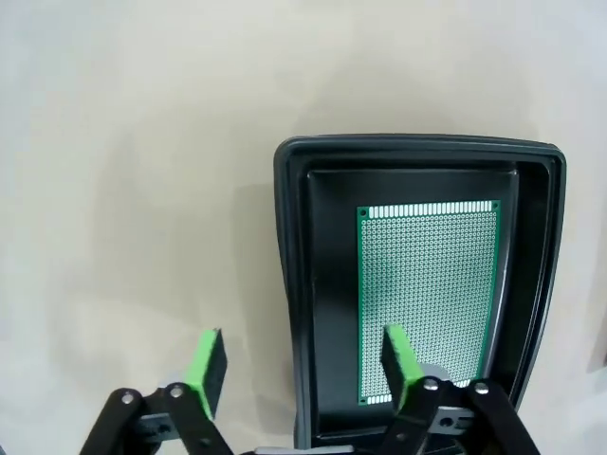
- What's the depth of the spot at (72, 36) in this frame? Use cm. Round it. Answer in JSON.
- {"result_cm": 14}
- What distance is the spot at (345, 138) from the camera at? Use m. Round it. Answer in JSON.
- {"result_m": 0.13}
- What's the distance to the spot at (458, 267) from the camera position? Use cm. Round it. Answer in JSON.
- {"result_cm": 17}
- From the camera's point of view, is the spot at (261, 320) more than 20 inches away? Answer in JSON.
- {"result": false}
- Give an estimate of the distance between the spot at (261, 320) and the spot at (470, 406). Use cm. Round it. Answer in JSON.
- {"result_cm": 12}
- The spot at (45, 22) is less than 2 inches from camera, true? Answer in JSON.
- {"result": false}
